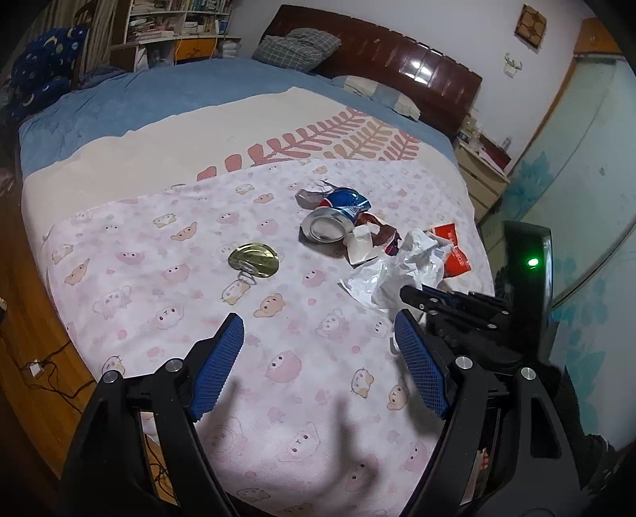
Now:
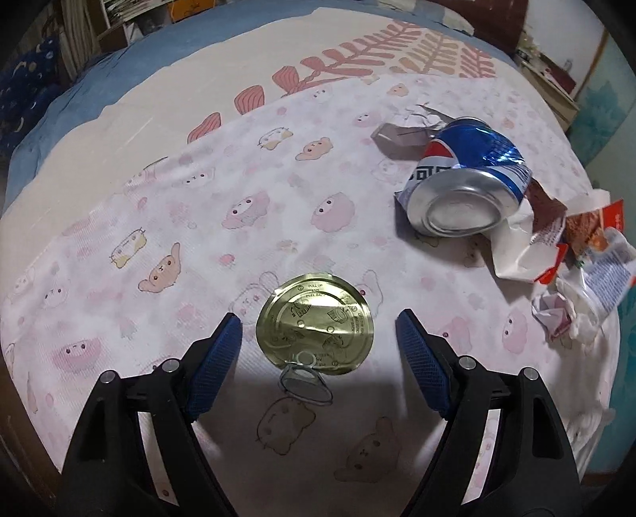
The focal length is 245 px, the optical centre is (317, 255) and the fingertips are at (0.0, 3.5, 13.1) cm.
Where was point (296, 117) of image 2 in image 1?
[257, 179]
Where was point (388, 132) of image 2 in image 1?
[303, 194]
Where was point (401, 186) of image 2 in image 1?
[303, 219]
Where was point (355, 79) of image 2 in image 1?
[295, 161]
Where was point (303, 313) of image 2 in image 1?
[249, 256]
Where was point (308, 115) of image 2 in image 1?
[264, 179]
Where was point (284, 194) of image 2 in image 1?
[246, 215]
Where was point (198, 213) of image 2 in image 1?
[205, 213]
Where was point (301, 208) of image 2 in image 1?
[253, 222]
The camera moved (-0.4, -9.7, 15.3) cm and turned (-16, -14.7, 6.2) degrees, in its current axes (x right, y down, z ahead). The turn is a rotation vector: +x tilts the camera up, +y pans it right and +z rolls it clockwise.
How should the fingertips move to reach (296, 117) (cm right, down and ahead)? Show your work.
Match in image 1: (257, 179)
Lens distortion: too large to triangulate
Depth: about 19.4 cm
Right of the camera: about -1.9 cm
Down from the camera: about -12.4 cm
Offset = (right, down, depth) - fingertips = (-1.9, -12.4, 19.4) - (0.0, 3.5, 13.1) = (-1.9, -15.9, 6.3) cm
Is that point where the fingertips would close? no
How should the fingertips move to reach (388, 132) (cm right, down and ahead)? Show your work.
Match in image 1: (303, 194)
Lens distortion: too large to triangulate
Depth: about 17.2 cm
Right of the camera: about 5.7 cm
Down from the camera: about -9.8 cm
Offset = (right, down, depth) - fingertips = (5.7, -9.8, 17.2) - (0.0, 3.5, 13.1) = (5.7, -13.3, 4.1) cm
Is that point where the fingertips would close? no
